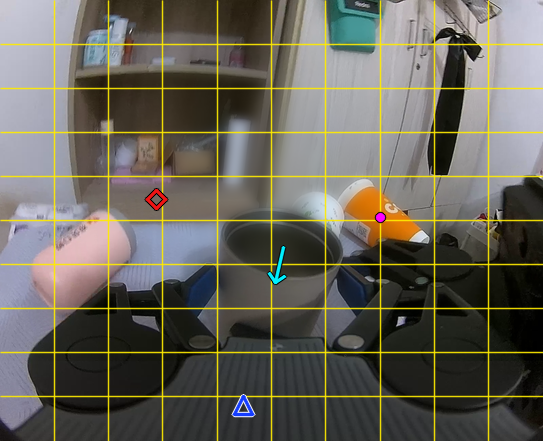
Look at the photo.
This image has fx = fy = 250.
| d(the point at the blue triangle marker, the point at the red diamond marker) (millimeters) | 593 |
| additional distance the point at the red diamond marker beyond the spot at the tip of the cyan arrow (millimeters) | 444 |
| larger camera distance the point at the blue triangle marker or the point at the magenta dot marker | point at the magenta dot marker |
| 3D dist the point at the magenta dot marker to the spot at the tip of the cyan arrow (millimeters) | 253 |
